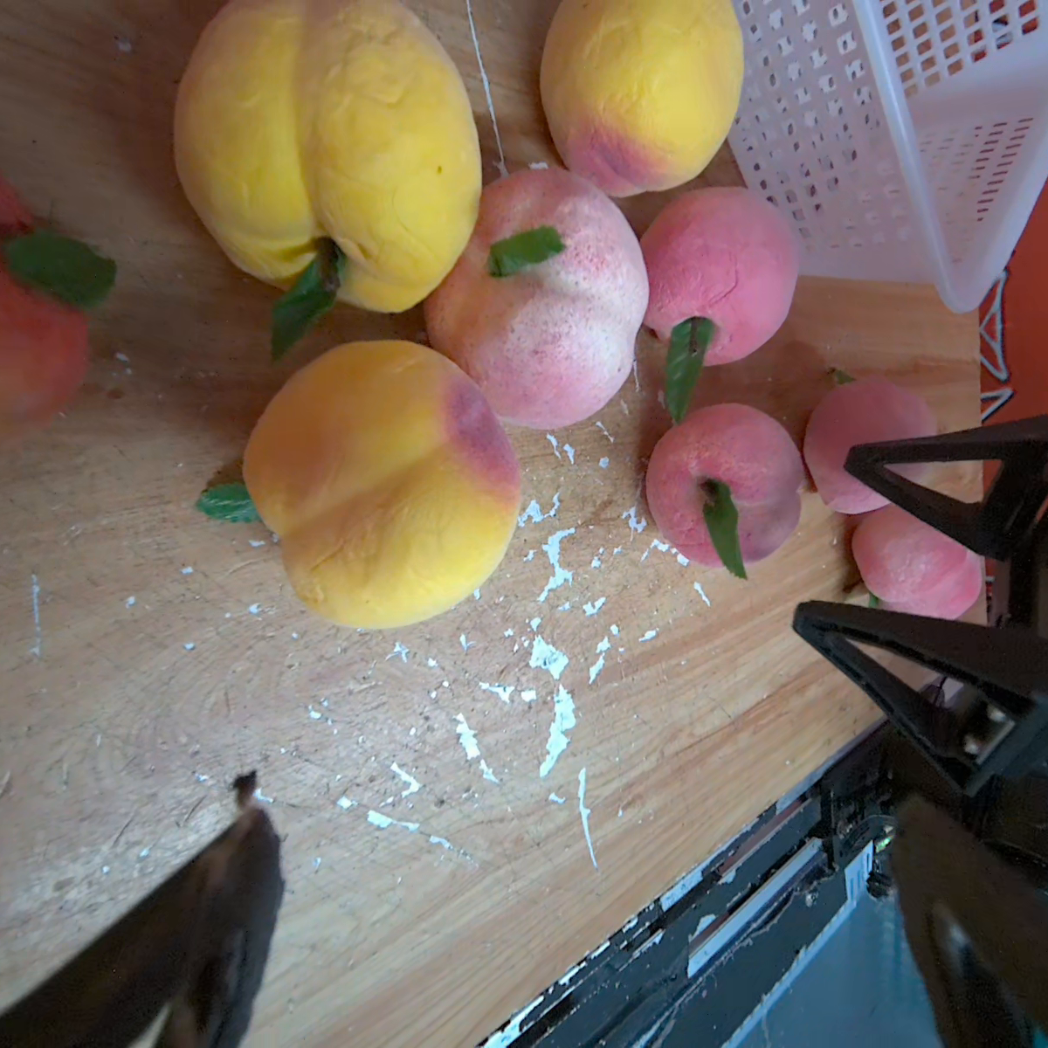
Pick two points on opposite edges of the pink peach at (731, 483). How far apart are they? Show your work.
Actual size ≈ 7.4 cm
Edge pixels: (646, 492), (802, 476)
Apparent size = √((802 − 646)² + (492 − 476)²) = 157 px
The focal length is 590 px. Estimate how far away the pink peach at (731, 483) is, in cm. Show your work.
Distance from the camera = focal length × actual size ÷ apparent size = 590 × 7.4 ÷ 157 = 27.8 cm
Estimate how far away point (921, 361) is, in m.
0.497
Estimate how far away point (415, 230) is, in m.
0.154
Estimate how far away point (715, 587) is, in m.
0.341
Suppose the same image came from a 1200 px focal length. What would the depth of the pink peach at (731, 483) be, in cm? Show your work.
Distance from the camera = focal length × actual size ÷ apparent size = 1200 × 7.4 ÷ 157 = 56.6 cm
